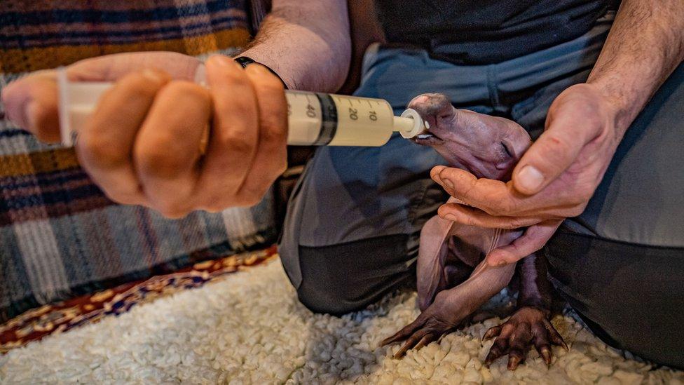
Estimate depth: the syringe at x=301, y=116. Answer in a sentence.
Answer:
The camera sees the syringe at x=301, y=116 at a depth of 0.296 meters.
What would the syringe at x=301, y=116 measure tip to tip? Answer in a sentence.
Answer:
The real-world length of the syringe at x=301, y=116 comes to approximately 0.188 meters.
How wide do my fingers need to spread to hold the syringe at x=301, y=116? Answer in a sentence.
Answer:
To fit around the syringe at x=301, y=116, the fingers should spread 0.026 meters.
